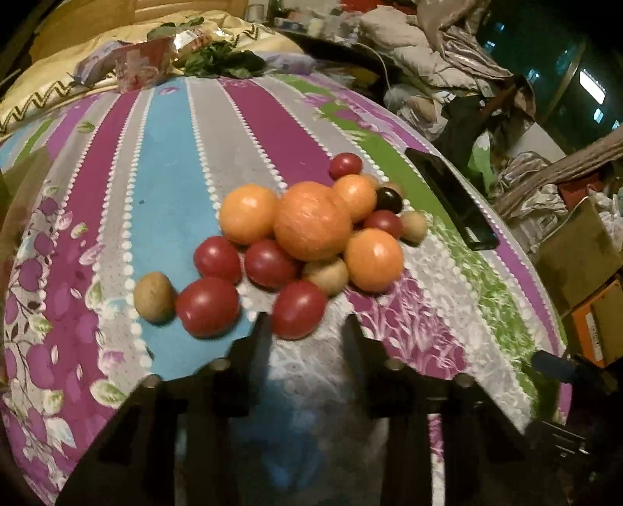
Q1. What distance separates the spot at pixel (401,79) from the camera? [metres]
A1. 0.994 metres.

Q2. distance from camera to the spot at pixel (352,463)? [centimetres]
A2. 8.2 centimetres.

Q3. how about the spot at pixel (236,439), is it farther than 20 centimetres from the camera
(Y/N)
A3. N.

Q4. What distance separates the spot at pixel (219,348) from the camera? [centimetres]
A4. 10.7 centimetres.

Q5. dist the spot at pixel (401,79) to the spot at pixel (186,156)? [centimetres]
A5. 138.0 centimetres.

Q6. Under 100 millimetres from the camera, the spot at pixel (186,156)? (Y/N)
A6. N.

